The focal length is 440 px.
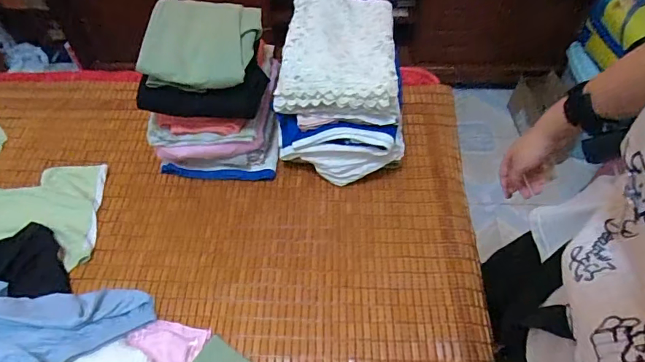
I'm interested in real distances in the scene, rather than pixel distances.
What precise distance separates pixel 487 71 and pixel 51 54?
2040 millimetres

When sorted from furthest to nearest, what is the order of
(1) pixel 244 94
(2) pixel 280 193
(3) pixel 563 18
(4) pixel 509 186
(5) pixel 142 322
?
(3) pixel 563 18 → (2) pixel 280 193 → (1) pixel 244 94 → (5) pixel 142 322 → (4) pixel 509 186

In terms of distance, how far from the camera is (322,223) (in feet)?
3.058

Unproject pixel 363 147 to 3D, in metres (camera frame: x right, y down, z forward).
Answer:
(0.085, -0.069, 0.913)

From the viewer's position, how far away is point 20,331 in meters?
0.706

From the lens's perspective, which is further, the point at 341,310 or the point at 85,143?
the point at 85,143

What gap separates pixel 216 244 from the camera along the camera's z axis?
0.903 meters

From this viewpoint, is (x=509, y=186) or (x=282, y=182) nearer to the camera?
(x=509, y=186)

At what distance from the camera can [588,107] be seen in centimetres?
55.6

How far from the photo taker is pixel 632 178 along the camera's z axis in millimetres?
294

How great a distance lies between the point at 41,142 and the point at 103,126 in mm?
146

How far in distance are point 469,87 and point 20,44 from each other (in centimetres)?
208.1

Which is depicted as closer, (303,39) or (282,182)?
(303,39)

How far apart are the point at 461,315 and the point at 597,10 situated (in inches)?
51.84

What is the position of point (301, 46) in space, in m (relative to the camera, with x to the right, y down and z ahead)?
(-0.042, -0.272, 0.887)

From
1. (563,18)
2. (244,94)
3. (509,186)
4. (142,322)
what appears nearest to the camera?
(509,186)

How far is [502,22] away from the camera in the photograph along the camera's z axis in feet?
6.148

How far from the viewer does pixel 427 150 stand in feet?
3.491

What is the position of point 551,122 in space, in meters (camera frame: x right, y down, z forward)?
(0.311, -0.080, 0.606)

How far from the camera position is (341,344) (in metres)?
0.783

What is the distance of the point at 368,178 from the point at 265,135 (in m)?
0.247

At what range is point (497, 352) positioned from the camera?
71.1cm

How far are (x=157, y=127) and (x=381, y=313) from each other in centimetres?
58.1
